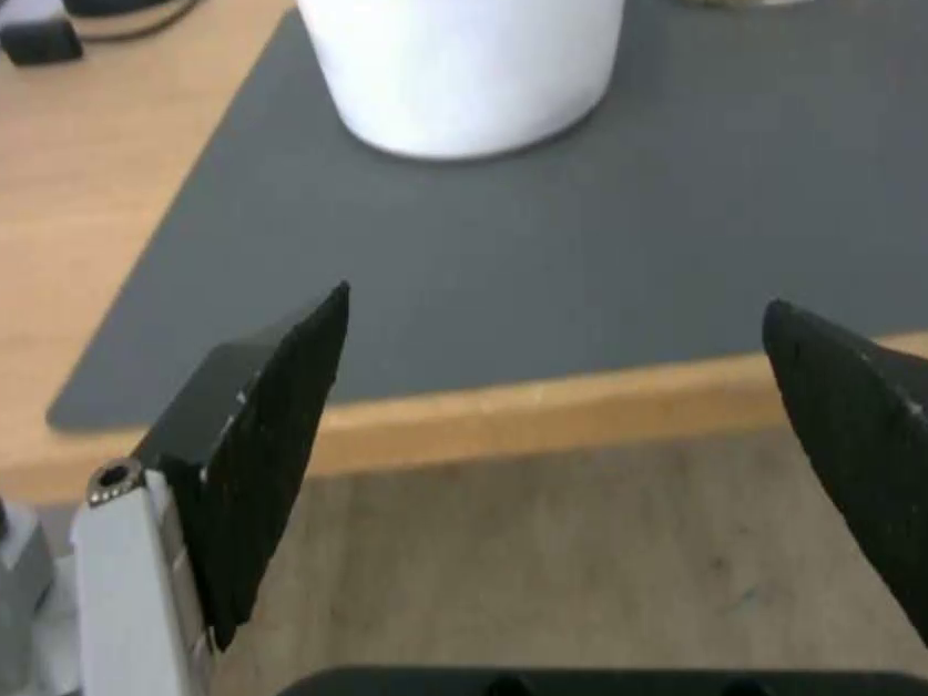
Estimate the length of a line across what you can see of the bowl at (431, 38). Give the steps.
Physical span ≈ 17.7 cm
Opposite edges: (309, 38), (618, 38)
Span in the image = 618 - 309 = 309 px
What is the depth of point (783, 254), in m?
0.25
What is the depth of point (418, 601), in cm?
101.9
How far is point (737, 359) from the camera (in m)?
0.21
